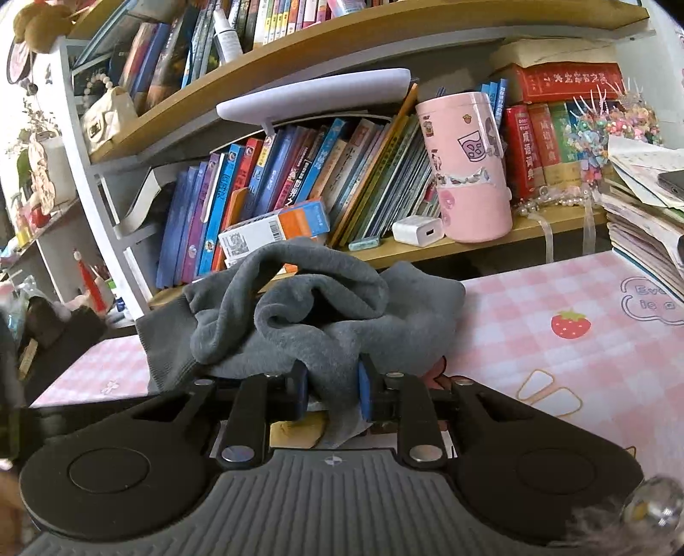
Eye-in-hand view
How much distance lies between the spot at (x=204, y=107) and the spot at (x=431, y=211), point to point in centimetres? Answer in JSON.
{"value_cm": 36.7}

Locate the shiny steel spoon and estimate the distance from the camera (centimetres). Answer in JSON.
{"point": null, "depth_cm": null}

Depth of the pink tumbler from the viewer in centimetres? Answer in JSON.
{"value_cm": 29.1}

